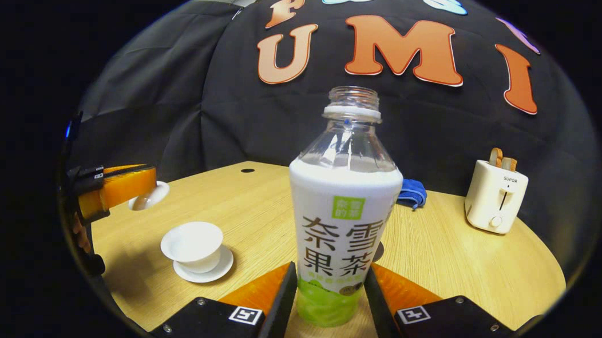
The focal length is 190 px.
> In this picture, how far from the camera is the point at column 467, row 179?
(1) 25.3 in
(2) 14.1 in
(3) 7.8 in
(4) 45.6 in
(2)
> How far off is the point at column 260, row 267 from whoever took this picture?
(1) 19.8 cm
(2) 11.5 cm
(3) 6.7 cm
(1)
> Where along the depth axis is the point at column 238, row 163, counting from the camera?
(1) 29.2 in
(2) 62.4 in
(1)
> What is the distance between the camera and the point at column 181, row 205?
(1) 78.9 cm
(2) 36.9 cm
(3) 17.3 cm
(2)
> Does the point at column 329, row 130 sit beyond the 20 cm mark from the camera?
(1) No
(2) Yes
(1)
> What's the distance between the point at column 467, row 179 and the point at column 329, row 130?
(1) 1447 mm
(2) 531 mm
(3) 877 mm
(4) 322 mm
(2)
